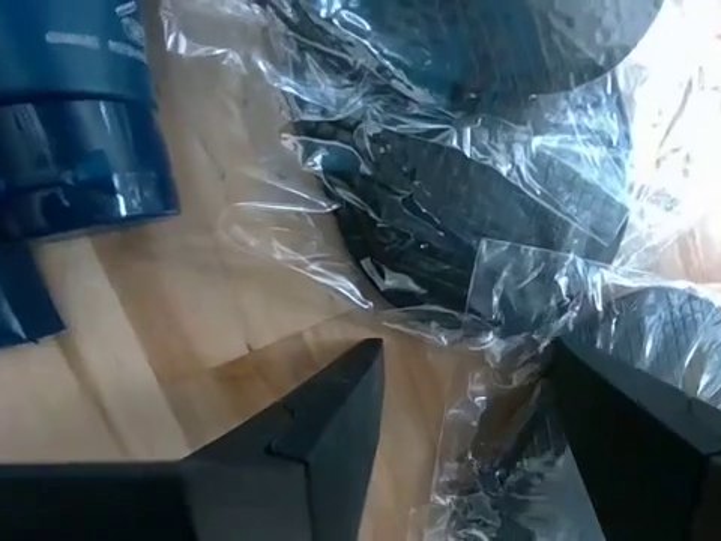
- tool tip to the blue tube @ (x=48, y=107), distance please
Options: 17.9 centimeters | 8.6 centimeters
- 8.6 centimeters
